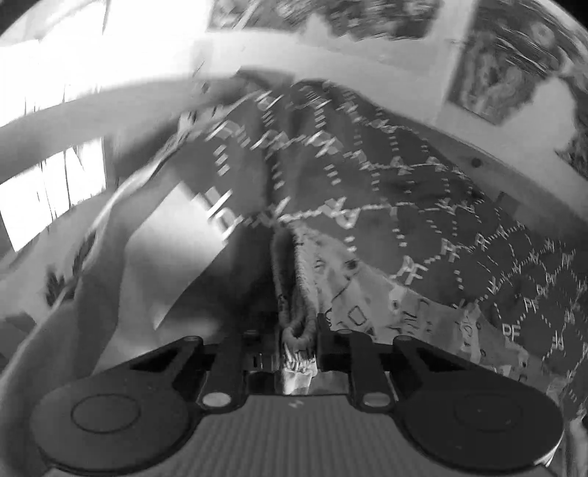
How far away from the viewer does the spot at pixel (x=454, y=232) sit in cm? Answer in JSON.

{"estimate_cm": 33.3}

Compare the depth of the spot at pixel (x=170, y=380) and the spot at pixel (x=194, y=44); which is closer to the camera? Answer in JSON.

{"estimate": "spot at pixel (x=170, y=380)"}

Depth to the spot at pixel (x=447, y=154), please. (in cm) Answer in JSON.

{"estimate_cm": 40.8}

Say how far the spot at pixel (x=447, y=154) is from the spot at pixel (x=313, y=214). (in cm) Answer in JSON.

{"estimate_cm": 34.8}

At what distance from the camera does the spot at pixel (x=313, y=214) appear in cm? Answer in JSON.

{"estimate_cm": 21.9}

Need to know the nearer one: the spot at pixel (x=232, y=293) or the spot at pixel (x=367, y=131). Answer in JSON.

{"estimate": "spot at pixel (x=232, y=293)"}

